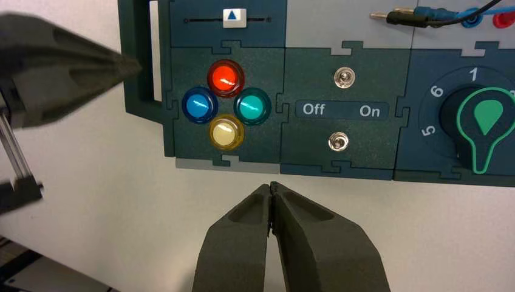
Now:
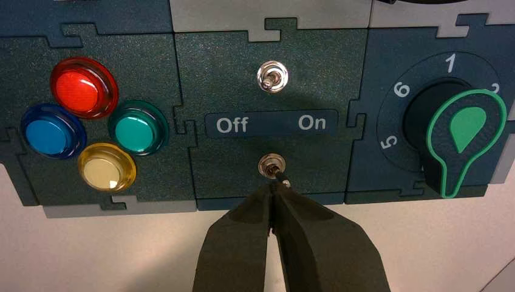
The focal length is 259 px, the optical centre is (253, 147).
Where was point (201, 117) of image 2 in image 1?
[294, 102]
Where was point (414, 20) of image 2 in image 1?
[443, 45]
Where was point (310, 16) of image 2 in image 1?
[371, 40]
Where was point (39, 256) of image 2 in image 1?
[133, 225]
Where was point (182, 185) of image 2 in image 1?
[272, 151]
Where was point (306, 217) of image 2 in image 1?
on the gripper
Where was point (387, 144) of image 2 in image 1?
[427, 132]
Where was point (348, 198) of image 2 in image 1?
[396, 175]
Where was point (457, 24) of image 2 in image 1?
[476, 48]
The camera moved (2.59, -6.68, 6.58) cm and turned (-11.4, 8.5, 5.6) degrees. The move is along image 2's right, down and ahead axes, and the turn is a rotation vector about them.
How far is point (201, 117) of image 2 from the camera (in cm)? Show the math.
Same point in image 1: (294, 102)
Lens distortion: small
With the camera's turn undone = (294, 102) rotated by (11.4, -8.5, -5.6) degrees = (249, 45)
Parallax in y = 45 - 117 = -72 px
Pixels from centre = 45 - 147 = -102 px
Depth = (focal length * move down - pixels from centre * move ahead) / parallax = (259 * (-6.68) - (-102) * 6.58) / (-72) = (-1730.12 - (-671.16)) / (-72) = -1058.96 / (-72) = 14.7 cm
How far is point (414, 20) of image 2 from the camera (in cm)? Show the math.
Same point in image 1: (443, 45)
Lens distortion: small
With the camera's turn undone = (443, 45) rotated by (11.4, -8.5, -5.6) degrees = (393, -24)
Parallax in y = -24 - 20 = -44 px
Pixels from centre = -24 - 147 = -171 px
Depth = (focal length * move down - pixels from centre * move ahead) / parallax = (259 * (-6.68) - (-171) * 6.58) / (-44) = (-1730.12 - (-1125.18)) / (-44) = -604.94 / (-44) = 13.7 cm
